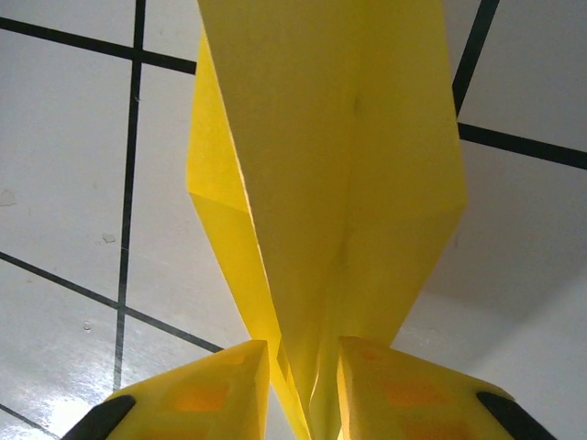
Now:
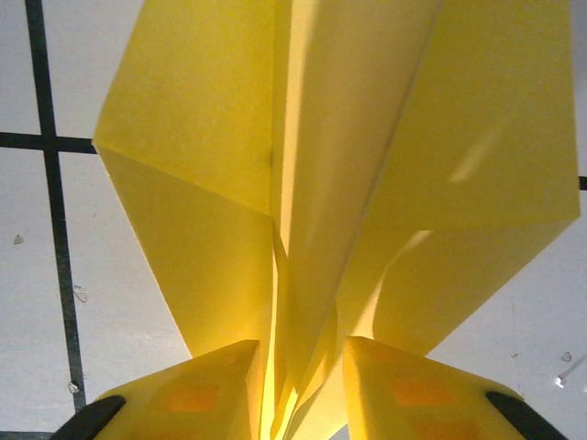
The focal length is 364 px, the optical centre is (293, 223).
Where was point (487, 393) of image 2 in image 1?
on the gripper
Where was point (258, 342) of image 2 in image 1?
on the gripper
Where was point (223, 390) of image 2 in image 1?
on the gripper
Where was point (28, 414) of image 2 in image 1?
[96, 15]
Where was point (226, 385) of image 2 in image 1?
on the gripper
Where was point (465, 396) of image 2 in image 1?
on the gripper
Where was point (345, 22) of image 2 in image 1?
out of view
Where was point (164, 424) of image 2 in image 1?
on the gripper
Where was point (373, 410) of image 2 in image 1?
on the gripper
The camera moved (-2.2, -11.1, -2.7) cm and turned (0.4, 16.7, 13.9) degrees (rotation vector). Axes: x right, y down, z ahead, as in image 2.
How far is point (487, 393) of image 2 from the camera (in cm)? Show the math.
In image 1: it moves with the camera, so can't triangulate
Estimated depth ≈ 6.2 cm
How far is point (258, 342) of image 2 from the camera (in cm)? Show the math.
In image 1: it moves with the camera, so can't triangulate
Estimated depth ≈ 8.7 cm
